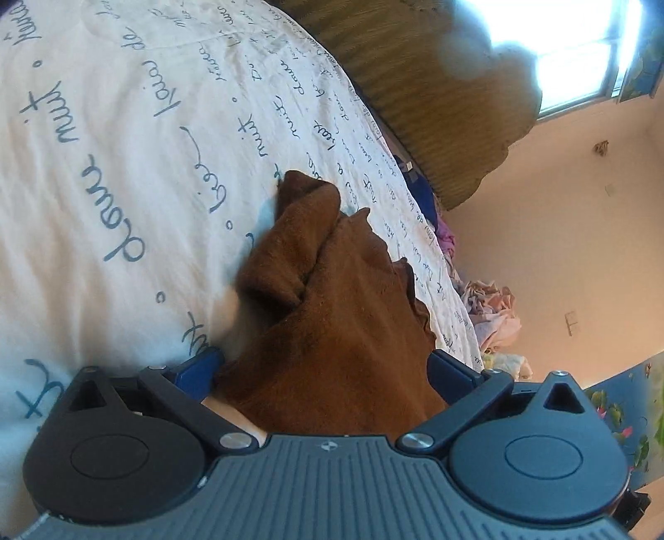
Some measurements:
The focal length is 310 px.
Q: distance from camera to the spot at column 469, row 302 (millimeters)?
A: 1158
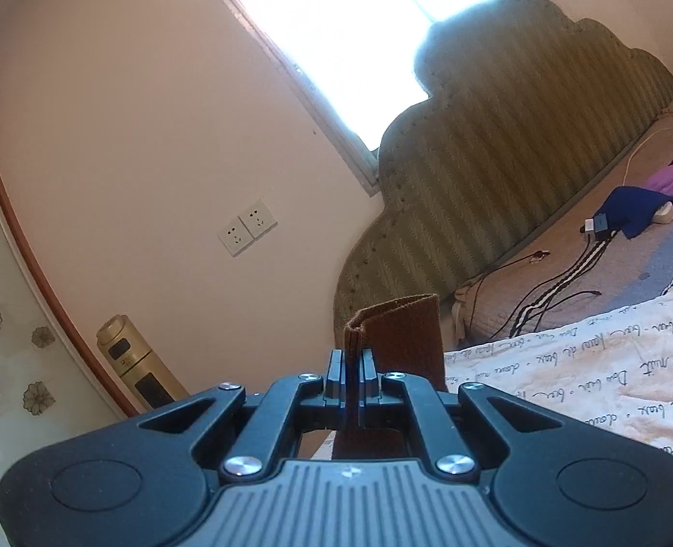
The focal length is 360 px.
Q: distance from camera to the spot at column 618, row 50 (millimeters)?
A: 998
